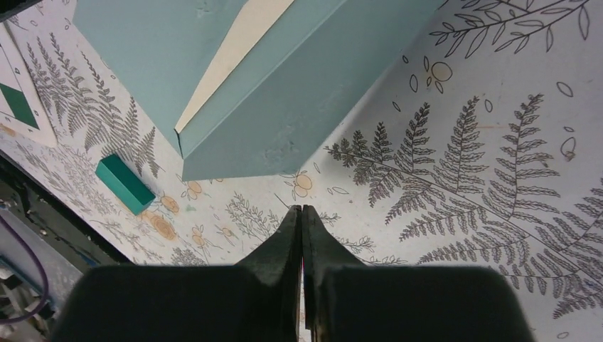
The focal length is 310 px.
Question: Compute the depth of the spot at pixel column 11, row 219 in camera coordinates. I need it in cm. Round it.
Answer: 48

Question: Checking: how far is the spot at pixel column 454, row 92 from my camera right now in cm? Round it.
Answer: 12

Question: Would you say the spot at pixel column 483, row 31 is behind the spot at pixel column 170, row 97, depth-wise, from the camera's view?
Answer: nope

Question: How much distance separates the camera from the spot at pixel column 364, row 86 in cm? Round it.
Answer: 13

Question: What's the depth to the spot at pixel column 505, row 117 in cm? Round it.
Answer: 12

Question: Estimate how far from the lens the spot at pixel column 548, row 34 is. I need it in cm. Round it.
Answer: 10

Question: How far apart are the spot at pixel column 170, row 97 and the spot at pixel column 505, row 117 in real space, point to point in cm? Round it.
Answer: 18

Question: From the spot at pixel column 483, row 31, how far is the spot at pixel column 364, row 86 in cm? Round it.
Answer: 5

